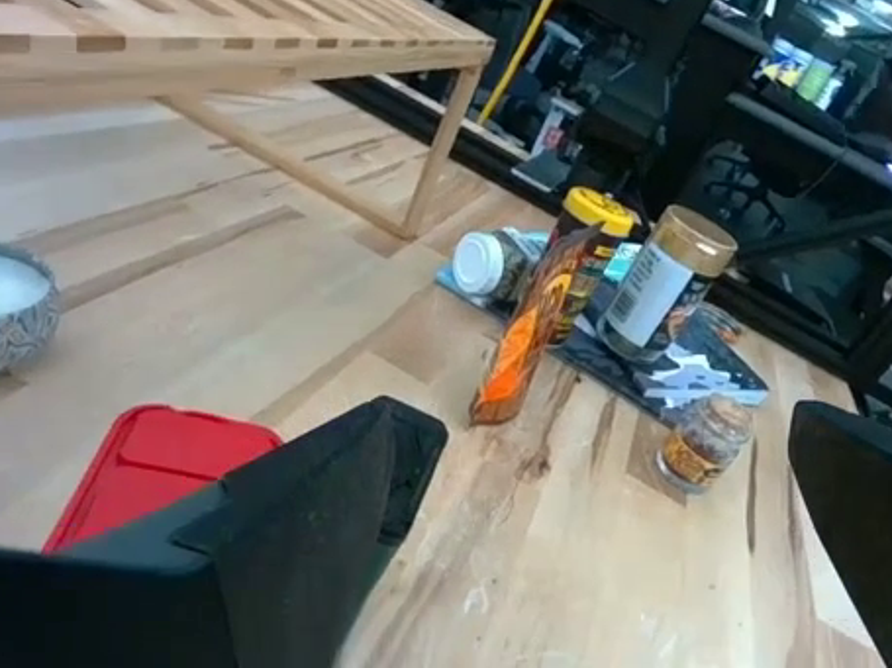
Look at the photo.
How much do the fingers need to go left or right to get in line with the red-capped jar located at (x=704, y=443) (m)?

0.103 meters right, approximately.

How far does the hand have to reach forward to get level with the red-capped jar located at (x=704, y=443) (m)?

Something like 0.248 meters.

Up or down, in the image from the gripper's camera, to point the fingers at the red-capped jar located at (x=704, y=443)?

Go down.

